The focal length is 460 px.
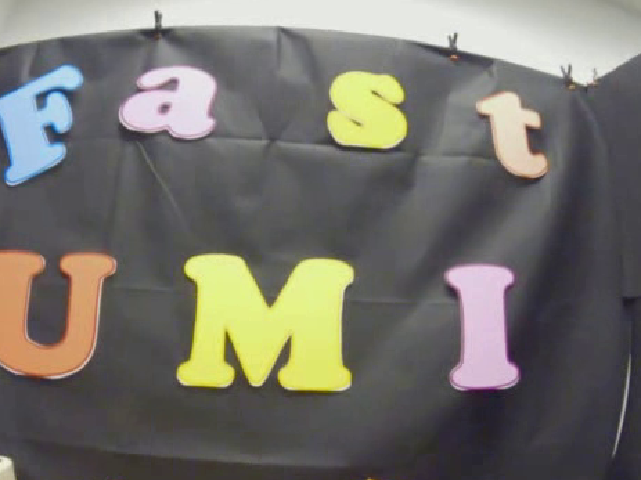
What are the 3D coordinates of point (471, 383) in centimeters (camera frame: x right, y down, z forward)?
(34.3, 33.7, 88.0)

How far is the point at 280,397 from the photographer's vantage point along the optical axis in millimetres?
831

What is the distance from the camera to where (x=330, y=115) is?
1.05m

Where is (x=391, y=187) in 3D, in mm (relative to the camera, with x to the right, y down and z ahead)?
(168, -143, 1026)

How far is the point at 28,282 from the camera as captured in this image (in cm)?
81.2

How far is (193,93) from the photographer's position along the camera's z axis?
1.01 metres

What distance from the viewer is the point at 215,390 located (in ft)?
2.68

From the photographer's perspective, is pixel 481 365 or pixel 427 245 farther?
pixel 427 245

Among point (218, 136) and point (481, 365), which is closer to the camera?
point (481, 365)

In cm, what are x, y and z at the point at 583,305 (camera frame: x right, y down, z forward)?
(69.0, 14.7, 98.4)

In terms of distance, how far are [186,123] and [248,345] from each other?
600 millimetres

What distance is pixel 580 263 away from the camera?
1022mm

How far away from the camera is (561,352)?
93.9cm

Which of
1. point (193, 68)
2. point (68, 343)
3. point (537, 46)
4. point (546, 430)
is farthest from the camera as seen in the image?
point (537, 46)

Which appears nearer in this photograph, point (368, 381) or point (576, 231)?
point (368, 381)

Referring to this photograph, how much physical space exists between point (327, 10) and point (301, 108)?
0.50 metres

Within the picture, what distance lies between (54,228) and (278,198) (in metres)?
0.52

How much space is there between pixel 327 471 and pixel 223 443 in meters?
0.23

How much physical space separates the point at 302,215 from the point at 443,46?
2.654ft

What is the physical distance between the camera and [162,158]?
95.6 centimetres

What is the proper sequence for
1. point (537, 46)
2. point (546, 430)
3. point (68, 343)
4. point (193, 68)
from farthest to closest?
point (537, 46)
point (193, 68)
point (546, 430)
point (68, 343)

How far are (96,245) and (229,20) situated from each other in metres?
0.85

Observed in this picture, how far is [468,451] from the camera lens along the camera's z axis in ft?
2.74
